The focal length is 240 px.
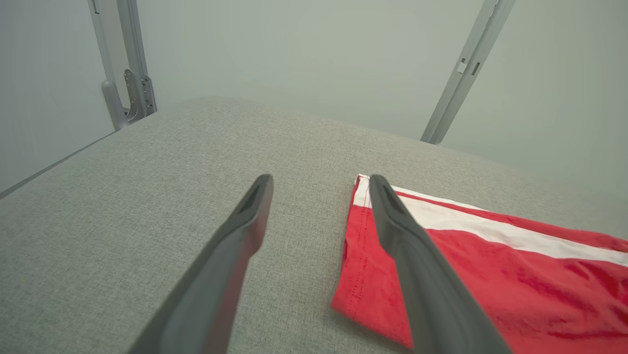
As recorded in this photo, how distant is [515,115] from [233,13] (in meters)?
0.803

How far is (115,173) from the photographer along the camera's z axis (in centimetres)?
23.6

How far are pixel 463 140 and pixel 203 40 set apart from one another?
0.802 m

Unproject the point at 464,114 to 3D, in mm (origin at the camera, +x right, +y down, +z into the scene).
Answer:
(422, -158, 664)

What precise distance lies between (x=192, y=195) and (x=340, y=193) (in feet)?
0.501

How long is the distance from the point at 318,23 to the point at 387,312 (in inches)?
24.67

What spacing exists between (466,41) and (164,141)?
67.2 centimetres

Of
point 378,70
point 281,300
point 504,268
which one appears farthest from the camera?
point 378,70

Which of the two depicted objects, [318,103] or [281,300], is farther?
[318,103]

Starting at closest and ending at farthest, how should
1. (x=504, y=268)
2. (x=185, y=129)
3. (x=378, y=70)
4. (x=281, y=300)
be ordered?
(x=281, y=300) < (x=504, y=268) < (x=185, y=129) < (x=378, y=70)

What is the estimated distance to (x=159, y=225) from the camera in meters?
0.200

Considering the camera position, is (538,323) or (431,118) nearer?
(538,323)

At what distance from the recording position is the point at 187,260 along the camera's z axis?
182mm

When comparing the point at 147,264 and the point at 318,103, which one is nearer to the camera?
the point at 147,264

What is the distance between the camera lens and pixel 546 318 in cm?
18.8

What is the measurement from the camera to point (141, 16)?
0.633m

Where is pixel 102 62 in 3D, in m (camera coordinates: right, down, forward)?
(-0.543, -0.276, 0.584)

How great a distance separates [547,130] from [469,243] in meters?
0.665

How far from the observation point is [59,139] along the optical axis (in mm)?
528

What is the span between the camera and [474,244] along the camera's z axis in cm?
23.9

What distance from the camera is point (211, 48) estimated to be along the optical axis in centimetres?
65.9

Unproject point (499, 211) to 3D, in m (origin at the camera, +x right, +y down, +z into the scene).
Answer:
(0.231, 0.051, 0.292)

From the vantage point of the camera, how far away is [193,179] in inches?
9.75
